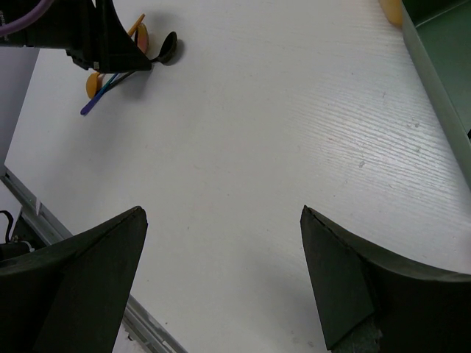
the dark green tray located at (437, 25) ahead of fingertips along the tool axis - 18.5 cm
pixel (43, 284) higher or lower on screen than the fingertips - lower
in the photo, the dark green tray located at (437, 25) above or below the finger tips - above
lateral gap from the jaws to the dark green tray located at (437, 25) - 18.3 cm right
